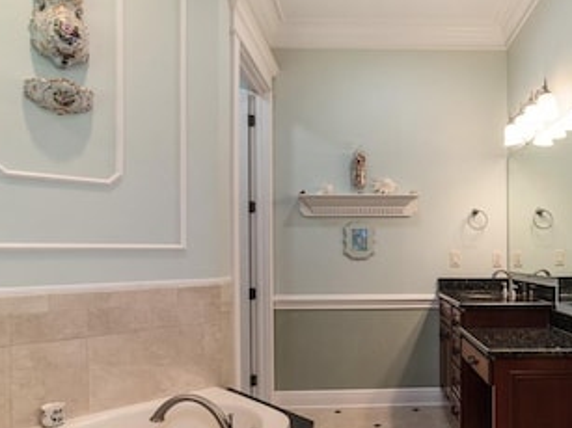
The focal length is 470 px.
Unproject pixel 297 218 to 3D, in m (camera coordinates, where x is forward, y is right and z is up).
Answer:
(3.64, 0.12, -0.05)

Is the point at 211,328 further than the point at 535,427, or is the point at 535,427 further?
the point at 211,328

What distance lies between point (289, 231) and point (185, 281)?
57.7 inches

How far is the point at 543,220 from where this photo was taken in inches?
105

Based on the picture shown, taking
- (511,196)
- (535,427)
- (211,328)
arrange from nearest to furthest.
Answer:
(535,427)
(211,328)
(511,196)

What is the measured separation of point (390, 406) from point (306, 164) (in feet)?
6.39

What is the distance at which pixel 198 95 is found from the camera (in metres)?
2.39

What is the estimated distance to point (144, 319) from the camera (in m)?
2.15

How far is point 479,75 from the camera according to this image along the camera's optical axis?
3.53 m

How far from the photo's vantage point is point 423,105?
3578 mm

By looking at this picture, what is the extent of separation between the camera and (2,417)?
6.02ft

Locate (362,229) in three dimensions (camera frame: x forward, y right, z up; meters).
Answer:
(3.55, 0.60, -0.13)

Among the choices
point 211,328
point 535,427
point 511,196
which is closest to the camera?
point 535,427

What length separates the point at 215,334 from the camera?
231 cm

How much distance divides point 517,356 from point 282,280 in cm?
205

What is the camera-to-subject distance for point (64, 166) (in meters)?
2.06

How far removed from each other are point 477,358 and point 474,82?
7.49 feet

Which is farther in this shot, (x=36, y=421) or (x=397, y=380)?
(x=397, y=380)

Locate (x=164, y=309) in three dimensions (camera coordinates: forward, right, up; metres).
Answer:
(2.19, -0.50, -0.43)

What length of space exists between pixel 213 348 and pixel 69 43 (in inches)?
53.8

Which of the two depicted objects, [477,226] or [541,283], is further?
[477,226]

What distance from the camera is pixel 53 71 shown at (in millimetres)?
2074

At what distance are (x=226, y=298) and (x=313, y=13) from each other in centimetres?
225
